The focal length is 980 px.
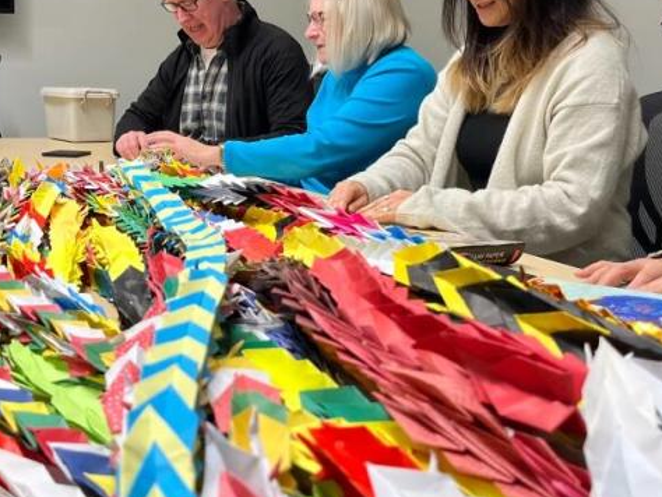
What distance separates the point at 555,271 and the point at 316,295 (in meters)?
0.69

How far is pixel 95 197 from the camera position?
1231 mm

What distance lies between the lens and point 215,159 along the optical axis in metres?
2.72

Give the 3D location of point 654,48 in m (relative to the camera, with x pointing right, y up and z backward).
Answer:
(1.08, 0.67, -3.41)

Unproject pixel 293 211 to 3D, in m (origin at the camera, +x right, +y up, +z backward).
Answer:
(-0.05, 0.05, -1.23)

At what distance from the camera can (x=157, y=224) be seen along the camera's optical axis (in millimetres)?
1052

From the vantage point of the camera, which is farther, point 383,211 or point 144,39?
point 144,39

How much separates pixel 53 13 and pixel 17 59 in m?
0.29

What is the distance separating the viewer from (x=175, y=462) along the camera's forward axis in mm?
437

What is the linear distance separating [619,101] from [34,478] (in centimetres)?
154

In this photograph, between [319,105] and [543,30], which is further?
[319,105]

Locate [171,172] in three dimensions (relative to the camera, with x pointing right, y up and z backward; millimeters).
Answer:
(-257, 122, -1552)

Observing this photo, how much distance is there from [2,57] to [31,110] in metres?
0.29

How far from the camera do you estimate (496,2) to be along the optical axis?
2.00m

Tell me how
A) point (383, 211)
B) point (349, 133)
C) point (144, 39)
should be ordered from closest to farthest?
point (383, 211) → point (349, 133) → point (144, 39)

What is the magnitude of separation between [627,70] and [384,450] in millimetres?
1582

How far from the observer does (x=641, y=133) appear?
1980 mm

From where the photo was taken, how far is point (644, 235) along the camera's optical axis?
81.9 inches

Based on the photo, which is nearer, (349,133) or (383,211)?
(383,211)

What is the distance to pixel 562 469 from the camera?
19.2 inches

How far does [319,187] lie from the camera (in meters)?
2.63

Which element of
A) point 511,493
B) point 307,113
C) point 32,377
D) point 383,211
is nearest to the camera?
point 511,493

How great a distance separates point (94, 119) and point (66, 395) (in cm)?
332
